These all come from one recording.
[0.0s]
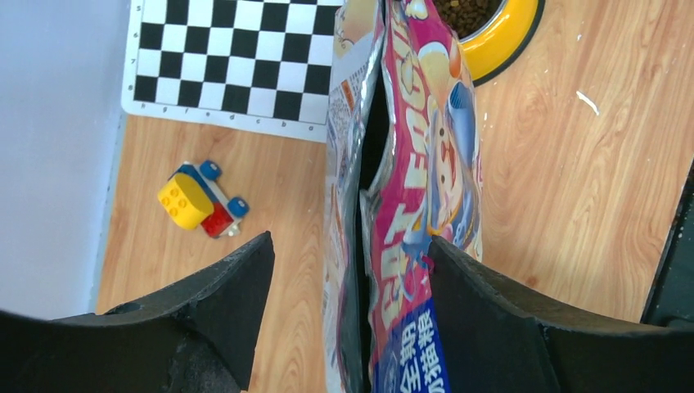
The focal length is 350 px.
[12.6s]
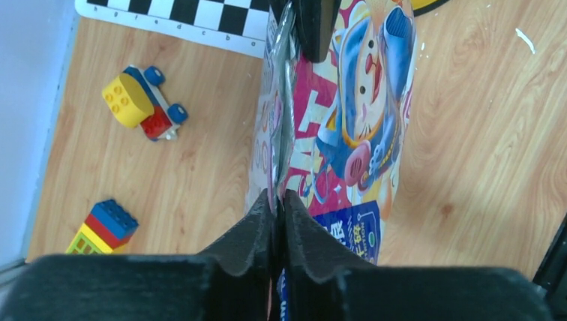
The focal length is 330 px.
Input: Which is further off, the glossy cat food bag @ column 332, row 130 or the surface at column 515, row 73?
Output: The surface at column 515, row 73
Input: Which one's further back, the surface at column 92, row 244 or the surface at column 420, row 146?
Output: The surface at column 92, row 244
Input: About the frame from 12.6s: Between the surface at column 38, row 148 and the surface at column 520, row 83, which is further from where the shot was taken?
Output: The surface at column 38, row 148
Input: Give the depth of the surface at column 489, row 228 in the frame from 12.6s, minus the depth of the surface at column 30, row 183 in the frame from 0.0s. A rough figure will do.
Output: -58 millimeters
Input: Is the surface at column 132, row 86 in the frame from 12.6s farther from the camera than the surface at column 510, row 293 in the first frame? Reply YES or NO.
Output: YES
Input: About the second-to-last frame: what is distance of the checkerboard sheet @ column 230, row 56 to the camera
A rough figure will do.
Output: About 474 millimeters
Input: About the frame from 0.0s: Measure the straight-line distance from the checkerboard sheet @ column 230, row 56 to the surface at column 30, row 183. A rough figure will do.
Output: About 299 millimeters
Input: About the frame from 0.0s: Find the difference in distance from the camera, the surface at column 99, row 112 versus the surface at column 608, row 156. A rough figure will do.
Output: About 123 millimeters
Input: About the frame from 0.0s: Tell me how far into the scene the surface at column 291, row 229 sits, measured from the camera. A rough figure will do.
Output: About 469 millimeters
